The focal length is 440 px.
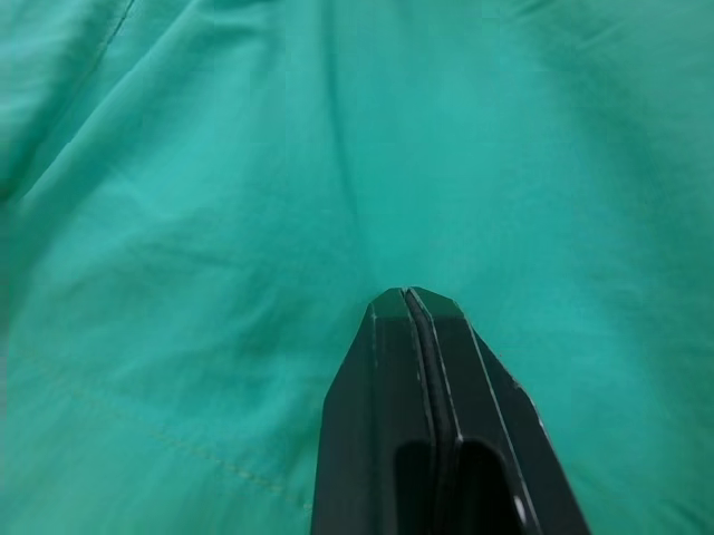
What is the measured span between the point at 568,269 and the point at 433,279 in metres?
0.029

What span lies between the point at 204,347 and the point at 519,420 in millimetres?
62

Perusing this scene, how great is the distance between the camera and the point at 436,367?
0.217ft

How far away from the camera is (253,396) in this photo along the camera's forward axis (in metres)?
0.088

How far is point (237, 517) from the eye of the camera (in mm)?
80

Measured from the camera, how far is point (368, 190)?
10.5 centimetres

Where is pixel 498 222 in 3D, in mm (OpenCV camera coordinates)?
(32, -10, 100)

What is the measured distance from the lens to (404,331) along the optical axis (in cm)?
7.3

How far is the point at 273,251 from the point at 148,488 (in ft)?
0.175

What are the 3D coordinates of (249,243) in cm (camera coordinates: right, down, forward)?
(-2.3, -0.5, 9.5)

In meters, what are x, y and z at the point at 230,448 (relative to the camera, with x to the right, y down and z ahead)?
(-0.025, 0.035, 0.084)

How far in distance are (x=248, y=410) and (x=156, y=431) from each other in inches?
0.75

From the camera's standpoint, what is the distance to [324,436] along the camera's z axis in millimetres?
65

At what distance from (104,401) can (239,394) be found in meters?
0.029

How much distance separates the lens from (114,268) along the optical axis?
9.7cm

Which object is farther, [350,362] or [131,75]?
[131,75]

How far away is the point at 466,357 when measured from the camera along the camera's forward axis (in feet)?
0.223

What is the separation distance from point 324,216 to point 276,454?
0.167 feet

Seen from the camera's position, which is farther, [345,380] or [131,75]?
[131,75]

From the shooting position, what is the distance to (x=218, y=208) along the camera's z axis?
9.8 cm
